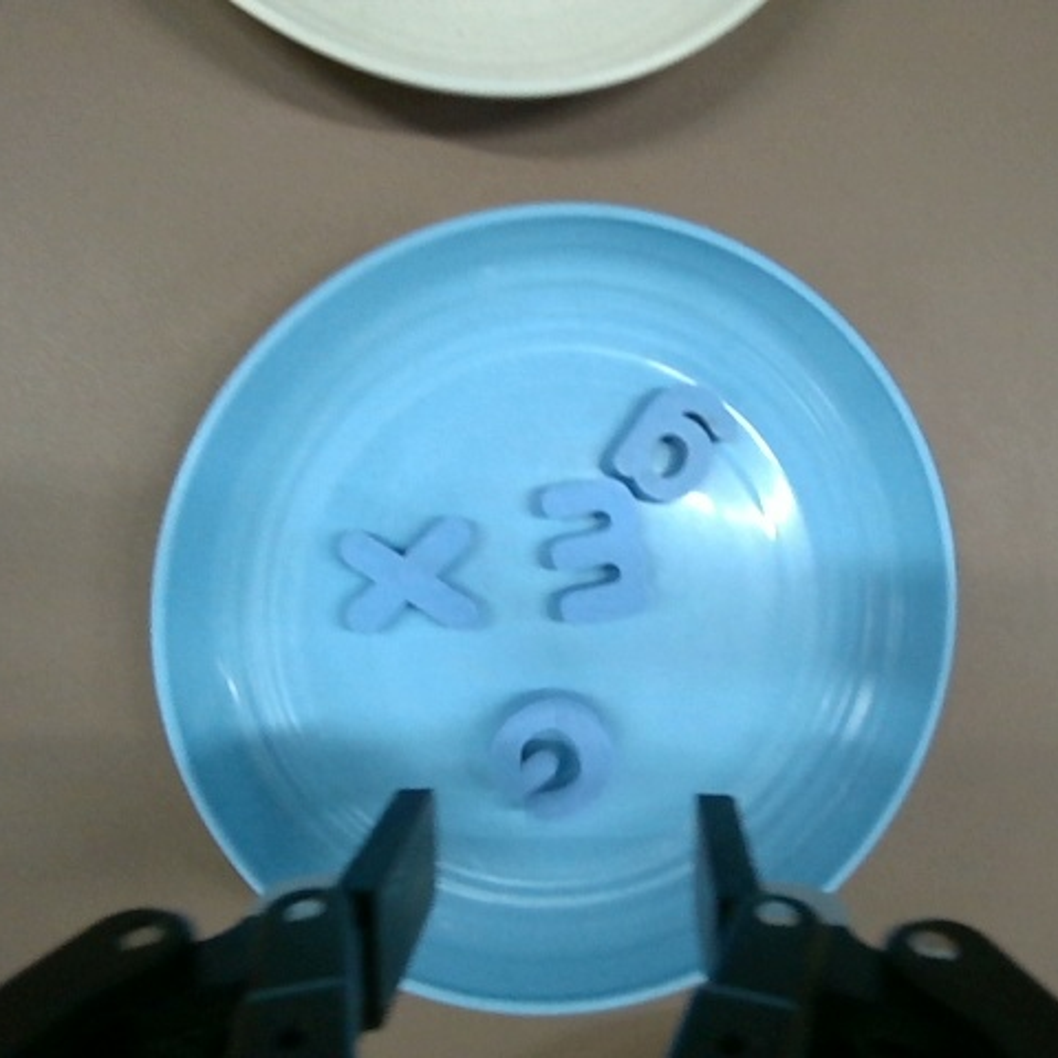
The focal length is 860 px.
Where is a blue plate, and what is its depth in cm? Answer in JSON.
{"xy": [347, 375], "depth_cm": 20.3}
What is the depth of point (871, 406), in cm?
22.5
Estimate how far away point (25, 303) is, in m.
0.198
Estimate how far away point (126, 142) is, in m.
0.200
